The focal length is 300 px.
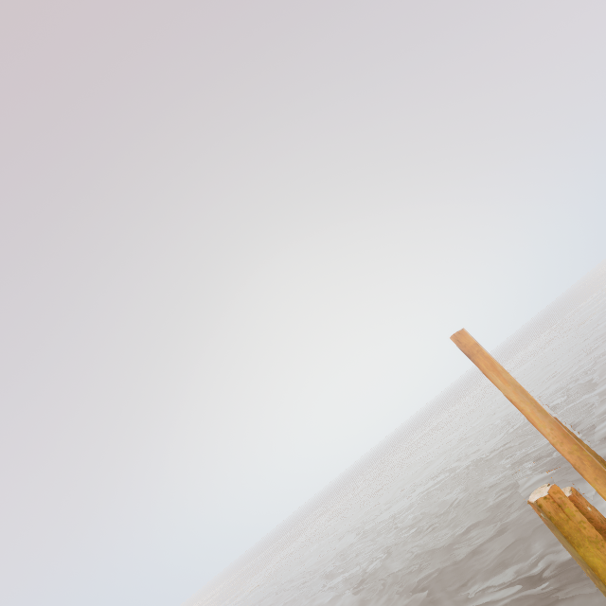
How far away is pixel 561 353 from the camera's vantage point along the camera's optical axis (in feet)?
127

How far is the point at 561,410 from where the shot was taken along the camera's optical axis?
20.2 meters

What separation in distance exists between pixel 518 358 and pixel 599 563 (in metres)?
89.5

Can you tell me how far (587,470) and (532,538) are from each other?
9397mm

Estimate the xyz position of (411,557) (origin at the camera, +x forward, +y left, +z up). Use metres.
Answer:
(16.73, -5.99, -14.04)

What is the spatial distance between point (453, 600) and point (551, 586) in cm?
407

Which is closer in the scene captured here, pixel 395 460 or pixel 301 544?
pixel 301 544

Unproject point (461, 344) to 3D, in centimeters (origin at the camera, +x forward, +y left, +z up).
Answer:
(564, -295, -77)

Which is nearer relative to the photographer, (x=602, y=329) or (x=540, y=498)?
(x=540, y=498)

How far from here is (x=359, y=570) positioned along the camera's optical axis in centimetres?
2105

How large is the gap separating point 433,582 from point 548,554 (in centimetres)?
565

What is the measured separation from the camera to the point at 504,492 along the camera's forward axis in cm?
1552

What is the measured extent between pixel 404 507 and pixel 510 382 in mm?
28340

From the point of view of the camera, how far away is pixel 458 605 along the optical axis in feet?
34.1

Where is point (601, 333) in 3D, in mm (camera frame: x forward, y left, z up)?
(32094, -31642, -3260)

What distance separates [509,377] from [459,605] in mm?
10625

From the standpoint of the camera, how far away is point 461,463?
2658 centimetres

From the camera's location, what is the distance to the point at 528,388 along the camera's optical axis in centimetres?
3416

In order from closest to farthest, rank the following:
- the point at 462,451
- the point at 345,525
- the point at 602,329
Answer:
the point at 462,451 < the point at 602,329 < the point at 345,525

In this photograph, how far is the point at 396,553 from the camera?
18.9 metres

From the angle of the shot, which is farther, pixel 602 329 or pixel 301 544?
pixel 301 544

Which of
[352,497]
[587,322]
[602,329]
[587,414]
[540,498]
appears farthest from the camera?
[352,497]

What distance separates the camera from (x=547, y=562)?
920 cm
